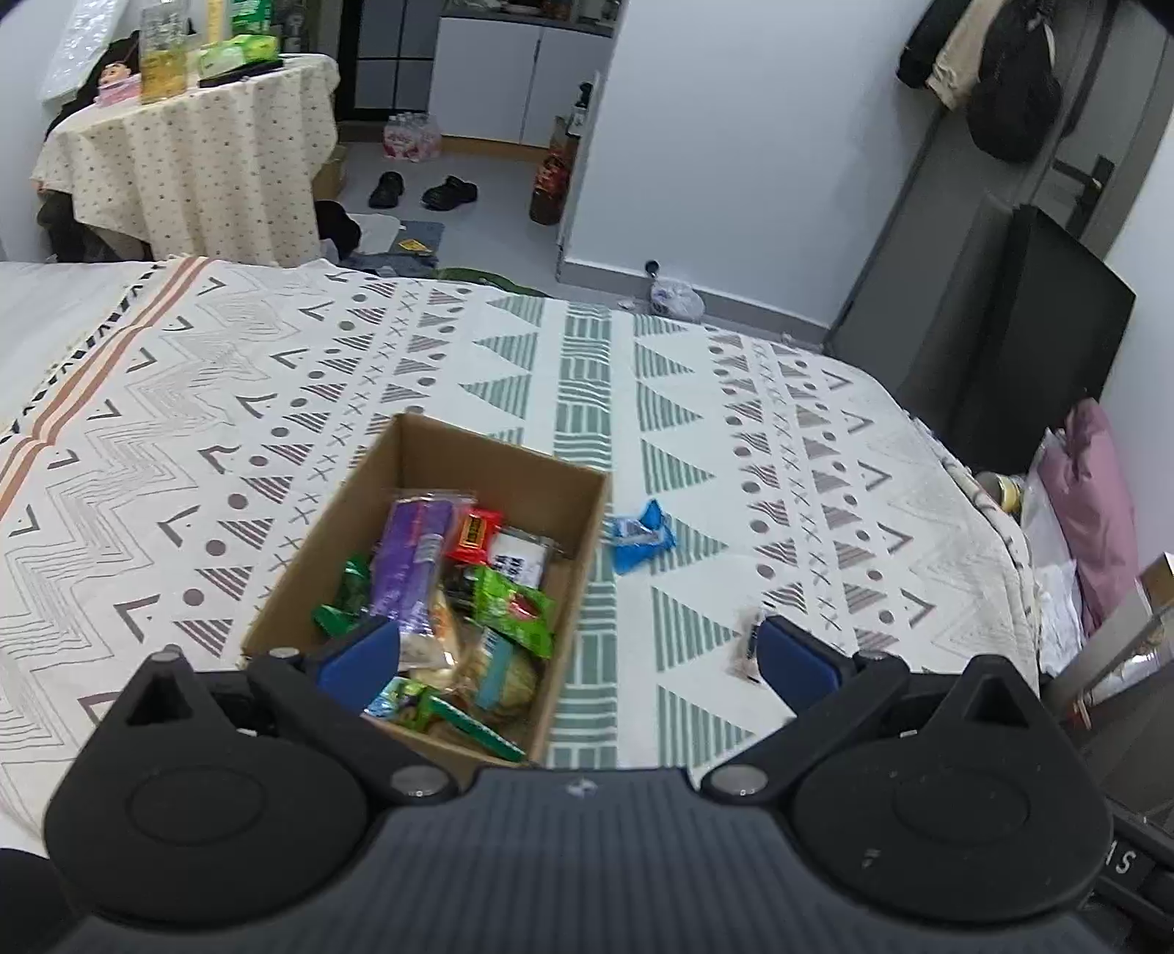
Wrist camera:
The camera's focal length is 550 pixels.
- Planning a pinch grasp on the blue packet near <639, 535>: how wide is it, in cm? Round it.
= 4
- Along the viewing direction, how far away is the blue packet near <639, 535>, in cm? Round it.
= 42
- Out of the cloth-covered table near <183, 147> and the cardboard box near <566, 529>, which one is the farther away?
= cloth-covered table
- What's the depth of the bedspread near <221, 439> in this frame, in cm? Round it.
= 42
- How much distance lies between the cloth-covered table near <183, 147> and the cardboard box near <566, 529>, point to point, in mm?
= 826
